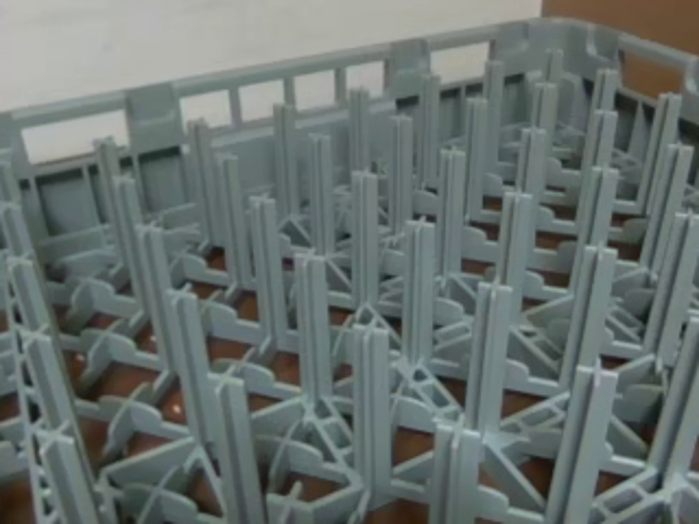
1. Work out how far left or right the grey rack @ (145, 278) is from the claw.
10.8 centimetres left
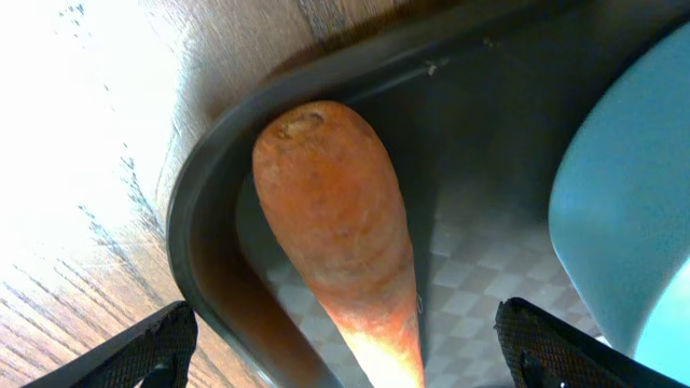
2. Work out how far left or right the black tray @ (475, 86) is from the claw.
3.3 centimetres right
